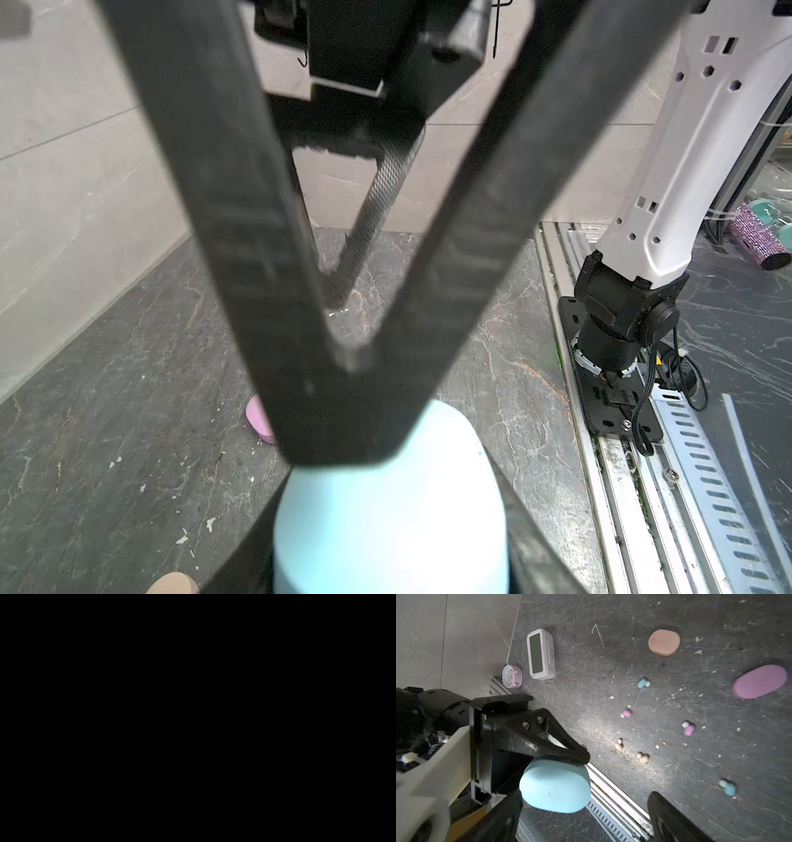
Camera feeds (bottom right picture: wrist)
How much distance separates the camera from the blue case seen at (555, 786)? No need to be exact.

Its depth is about 4 inches.

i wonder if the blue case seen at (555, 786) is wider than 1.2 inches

yes

